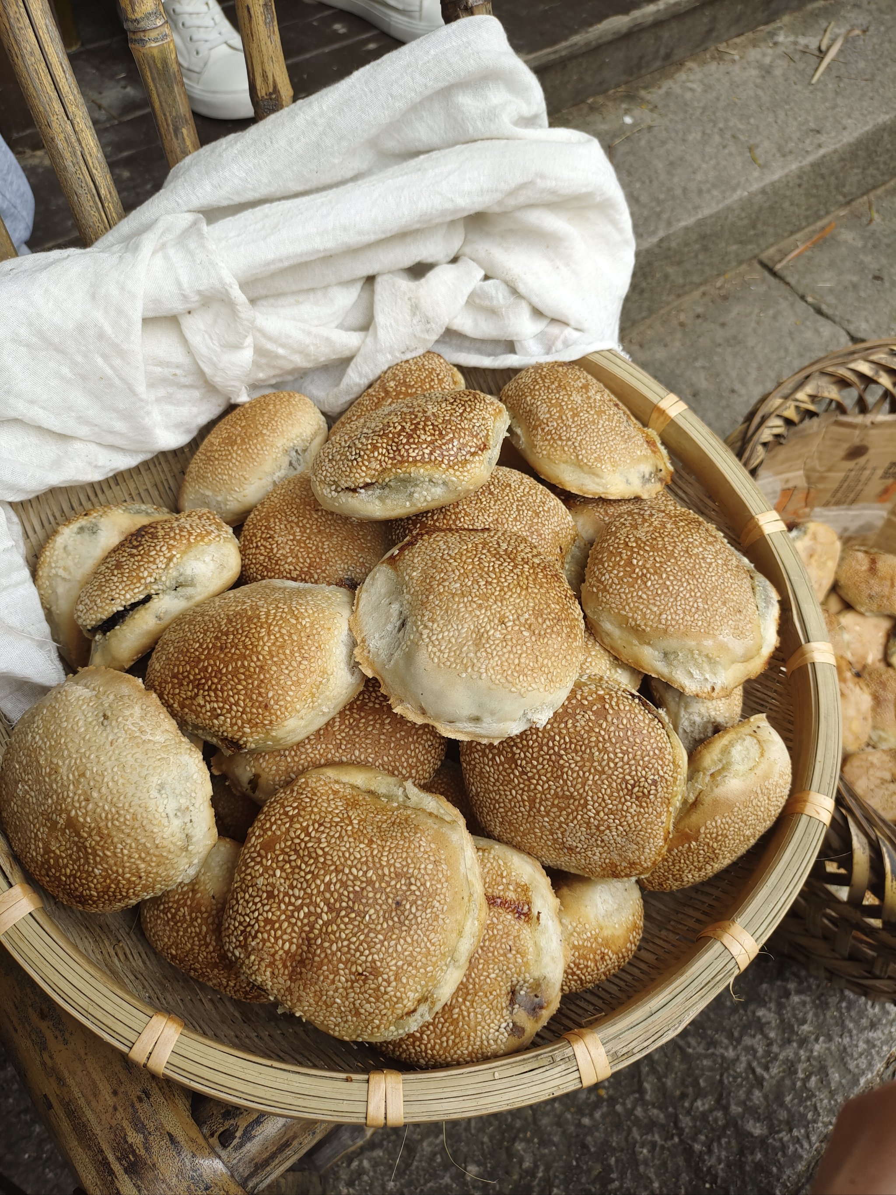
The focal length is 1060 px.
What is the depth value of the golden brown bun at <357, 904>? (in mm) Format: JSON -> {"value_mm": 362}
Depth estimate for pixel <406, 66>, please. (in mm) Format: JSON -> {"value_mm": 462}
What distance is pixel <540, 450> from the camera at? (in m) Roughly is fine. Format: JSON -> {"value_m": 0.46}
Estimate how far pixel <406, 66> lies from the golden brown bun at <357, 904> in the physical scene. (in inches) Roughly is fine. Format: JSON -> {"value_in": 14}
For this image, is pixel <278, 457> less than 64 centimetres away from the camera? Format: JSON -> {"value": true}
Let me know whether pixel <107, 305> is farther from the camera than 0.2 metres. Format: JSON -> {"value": true}
